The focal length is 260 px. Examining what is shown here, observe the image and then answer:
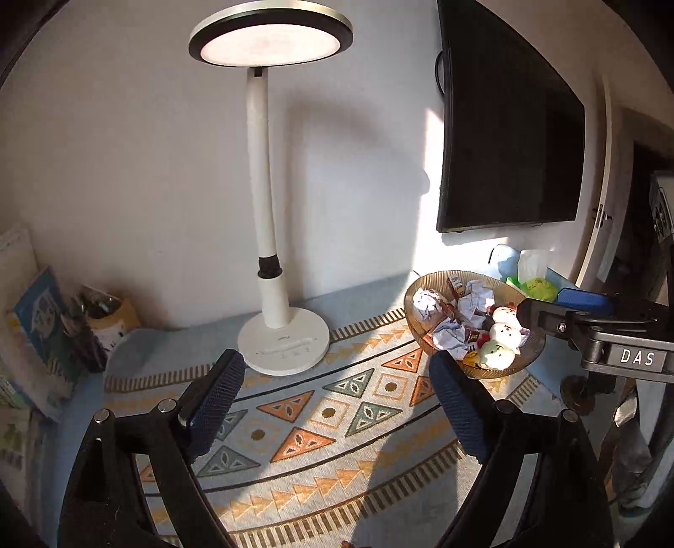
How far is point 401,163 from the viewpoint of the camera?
47.0cm

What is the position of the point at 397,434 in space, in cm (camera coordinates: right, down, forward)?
(8.1, 19.8, 28.5)

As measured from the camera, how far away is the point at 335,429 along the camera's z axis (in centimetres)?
29.5

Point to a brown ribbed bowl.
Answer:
(425, 282)

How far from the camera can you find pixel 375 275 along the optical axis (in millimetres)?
585

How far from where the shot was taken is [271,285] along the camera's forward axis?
15.63 inches

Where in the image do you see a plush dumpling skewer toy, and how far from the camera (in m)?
[500, 338], 0.300 m

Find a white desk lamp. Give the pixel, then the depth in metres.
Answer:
(281,338), 0.420 metres

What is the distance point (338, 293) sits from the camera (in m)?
0.556

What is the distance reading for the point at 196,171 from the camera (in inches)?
13.29

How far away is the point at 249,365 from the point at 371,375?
19.1cm

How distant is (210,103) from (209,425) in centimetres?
41.5

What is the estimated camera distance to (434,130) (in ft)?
1.502

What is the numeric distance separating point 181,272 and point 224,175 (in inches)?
7.23

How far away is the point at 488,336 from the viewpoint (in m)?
0.333

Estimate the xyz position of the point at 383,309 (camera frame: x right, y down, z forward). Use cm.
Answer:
(9.9, 5.6, 51.2)

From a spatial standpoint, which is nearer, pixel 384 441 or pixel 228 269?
pixel 384 441

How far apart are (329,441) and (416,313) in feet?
0.791

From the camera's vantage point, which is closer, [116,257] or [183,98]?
[183,98]

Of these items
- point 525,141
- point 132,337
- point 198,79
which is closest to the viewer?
point 198,79
